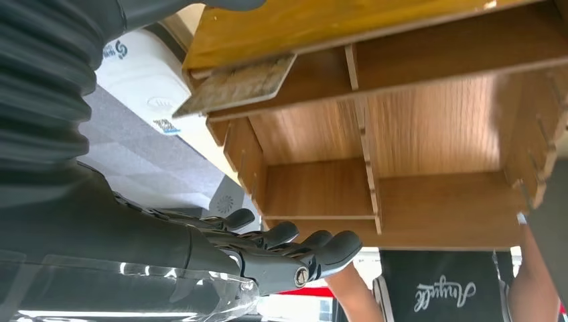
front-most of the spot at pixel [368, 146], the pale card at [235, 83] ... pale card at [235, 83]
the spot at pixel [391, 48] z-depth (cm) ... 16
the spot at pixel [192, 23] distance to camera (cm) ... 22
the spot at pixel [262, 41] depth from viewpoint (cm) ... 16
